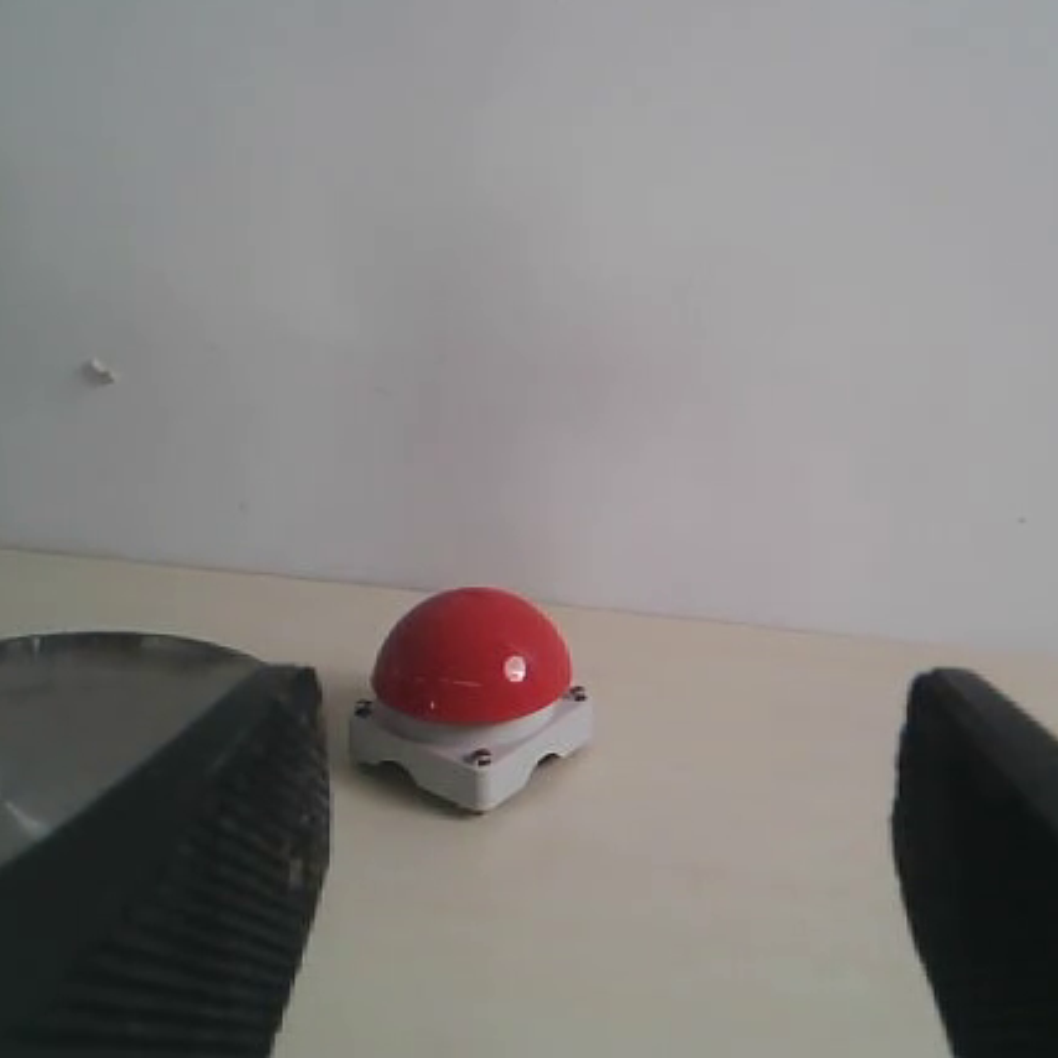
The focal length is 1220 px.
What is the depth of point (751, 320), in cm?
65.7
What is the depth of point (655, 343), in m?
0.672
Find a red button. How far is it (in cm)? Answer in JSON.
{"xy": [476, 655], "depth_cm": 52.7}
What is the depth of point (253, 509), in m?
0.753
